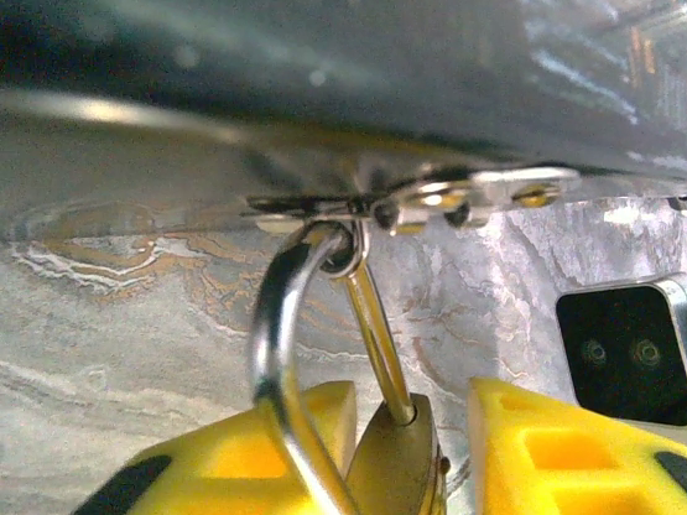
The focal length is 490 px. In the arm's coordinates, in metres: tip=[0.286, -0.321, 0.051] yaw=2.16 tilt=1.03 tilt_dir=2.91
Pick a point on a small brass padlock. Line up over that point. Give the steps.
Small brass padlock: at (399, 459)
Going straight down, the gripper lands at: (293, 383)
Gap right in the image ≈ 0.007 m
Gap up in the image ≈ -0.013 m
Image right, in the arm's axes = (cos(yaw), sin(yaw)) = (cos(2.16), sin(2.16)) = (-0.556, 0.831)
Image up, in the arm's axes = (-sin(yaw), cos(yaw)) = (-0.831, -0.556)
Move = gap right × image right + gap up × image up = 0.007 × (-0.556, 0.831) + (-0.013) × (-0.831, -0.556) = (0.007, 0.013) m
New position = tip + move = (0.286, -0.321) + (0.007, 0.013) = (0.293, -0.308) m
Distance to move = √(0.007² + 0.013²) = 0.015 m
Lined up before the move (within 0.02 m)? 0.015 < 0.02, so yes
